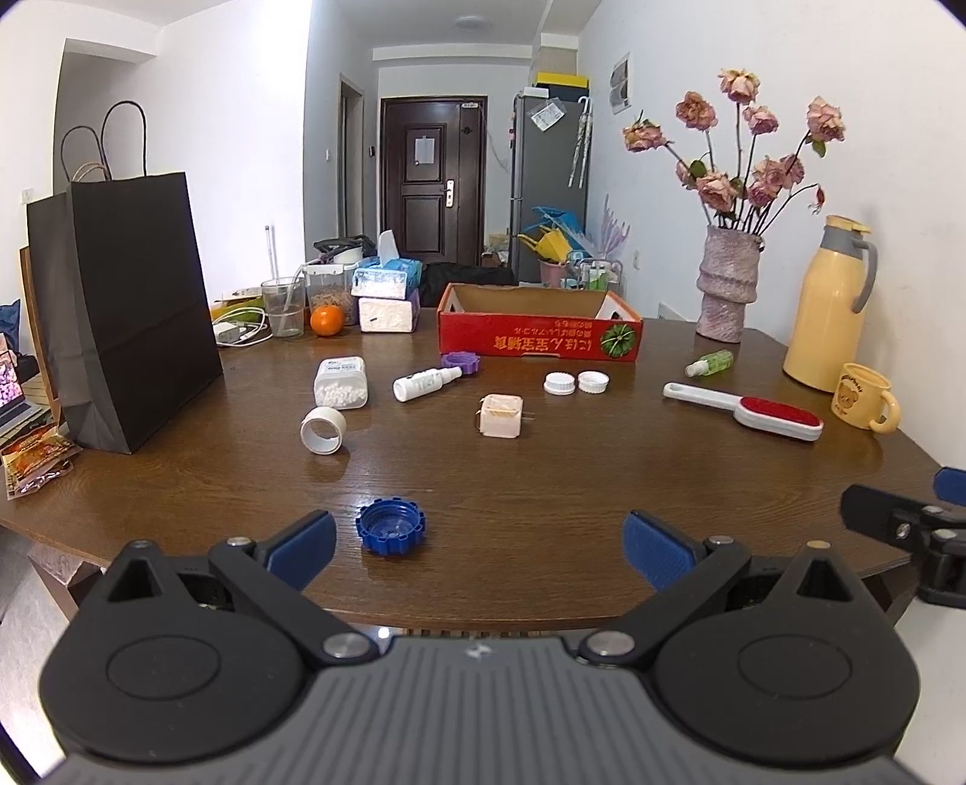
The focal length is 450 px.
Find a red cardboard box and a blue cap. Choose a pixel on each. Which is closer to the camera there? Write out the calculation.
Red cardboard box: at (484, 320), depth ≈ 66.9 cm
Blue cap: at (390, 527), depth ≈ 34.2 cm
Depths: 34.2 < 66.9
Closer to the camera: blue cap
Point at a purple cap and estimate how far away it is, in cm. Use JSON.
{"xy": [464, 361], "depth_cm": 63.9}
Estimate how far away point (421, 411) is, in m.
0.530
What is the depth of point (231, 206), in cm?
254.8
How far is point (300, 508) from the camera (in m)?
0.363
